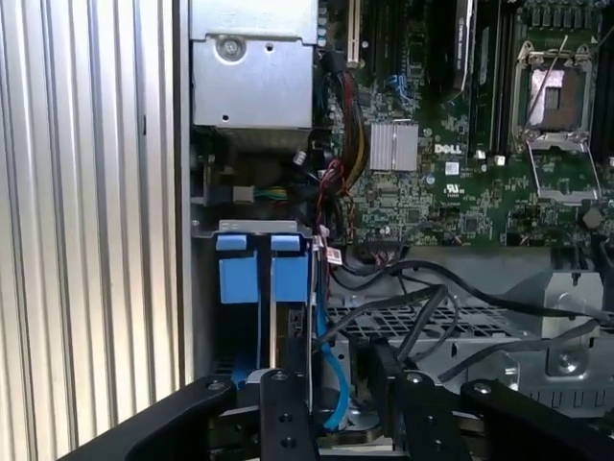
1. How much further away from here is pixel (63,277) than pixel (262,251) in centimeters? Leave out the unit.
13.1
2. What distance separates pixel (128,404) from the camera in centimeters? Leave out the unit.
37.2
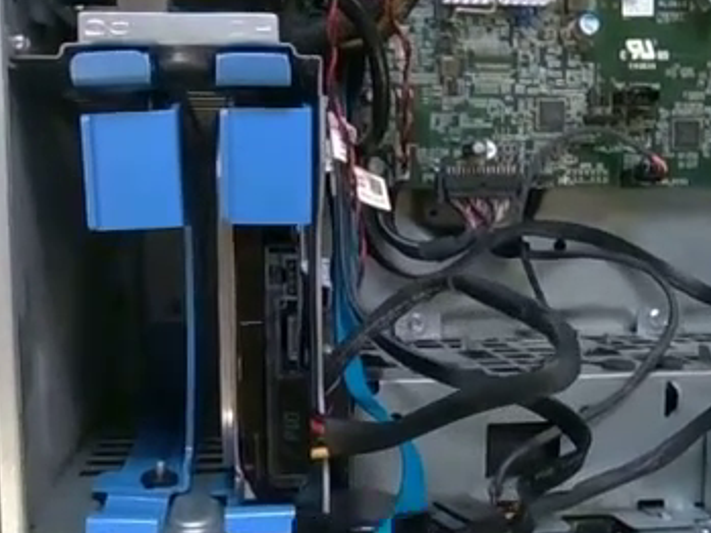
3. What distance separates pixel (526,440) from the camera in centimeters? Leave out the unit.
25.4
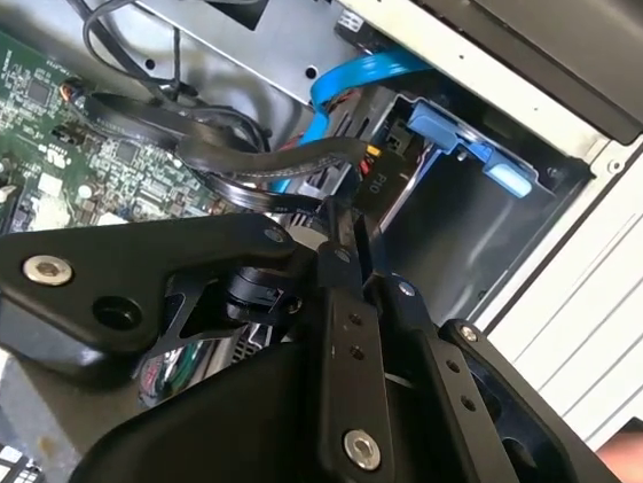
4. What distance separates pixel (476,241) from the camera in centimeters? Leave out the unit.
20.0
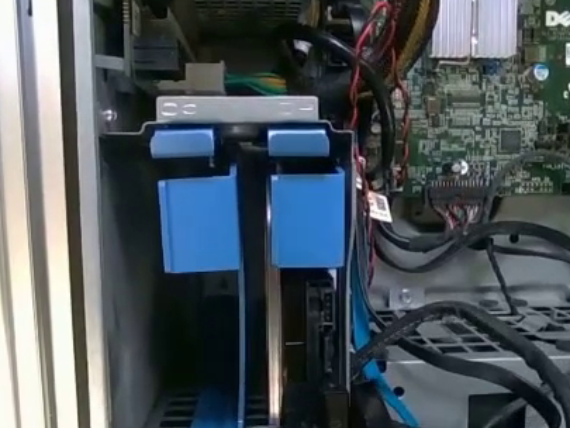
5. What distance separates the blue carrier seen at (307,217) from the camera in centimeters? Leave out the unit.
15.5
